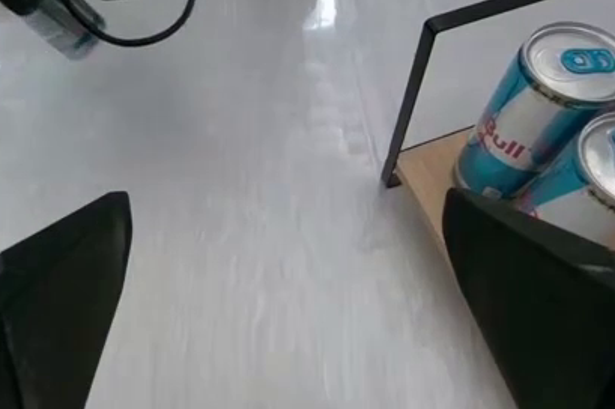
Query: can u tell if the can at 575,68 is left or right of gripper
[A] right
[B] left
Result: [A] right
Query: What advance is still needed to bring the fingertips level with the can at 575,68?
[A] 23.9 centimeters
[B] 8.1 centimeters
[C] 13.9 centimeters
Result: [C] 13.9 centimeters
